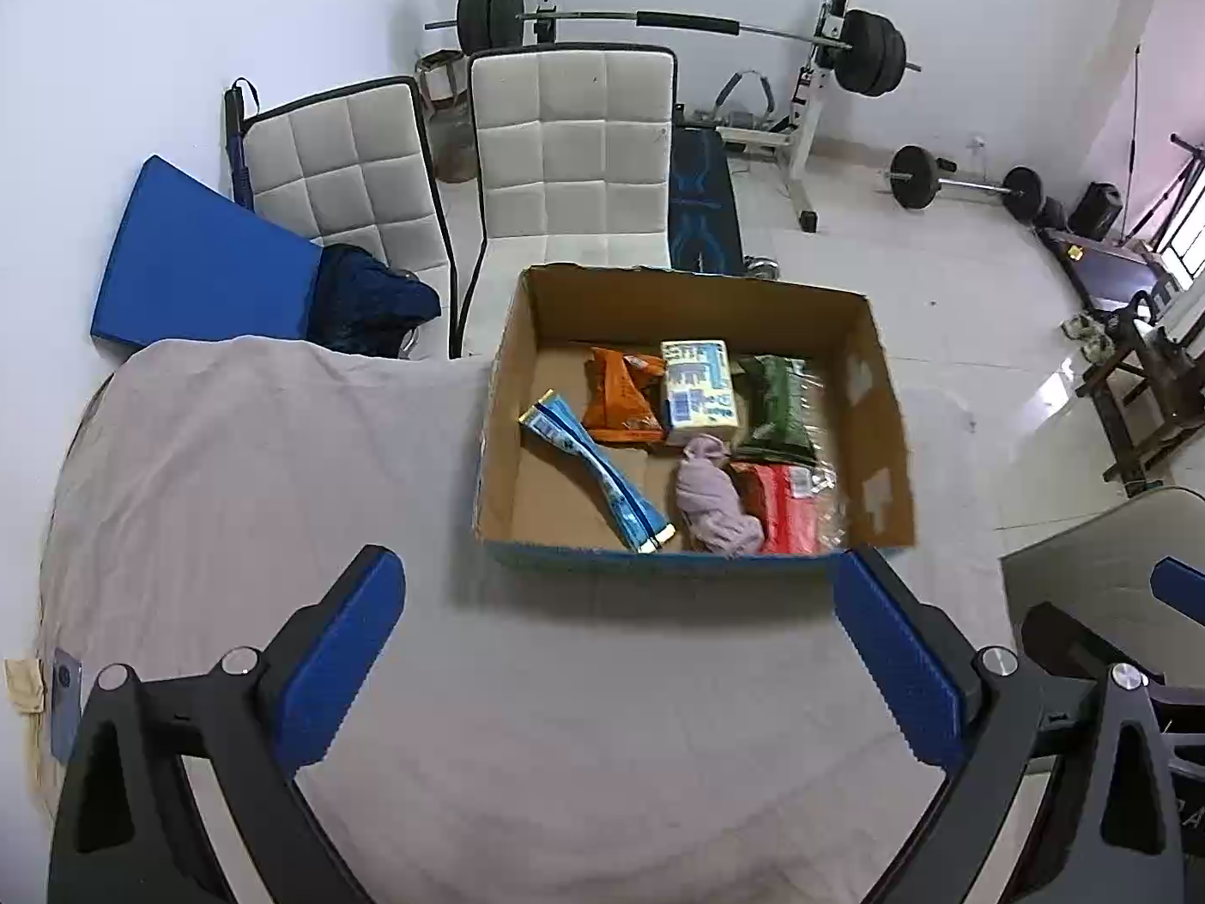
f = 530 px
Can you estimate how wide the yellow-blue tissue pack located at (699, 387) actually is?
approximately 6.5 centimeters
Grasp planning: width of the lilac sock?
approximately 5.1 centimeters
Estimate how far the yellow-blue tissue pack located at (699, 387) lies from the orange bag located at (621, 396) in the physical scene.
approximately 7.0 centimeters
If you stretched a string from the red bag located at (784, 512) straight to the pale cloth located at (269, 464), how long would it be?
approximately 50.0 centimeters
How far is the green bag located at (776, 404) located from the lilac sock located at (711, 499)?
approximately 10.8 centimeters
Please give distance of the blue mat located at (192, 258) from the blue stick pack located at (596, 469).
approximately 70.9 centimeters
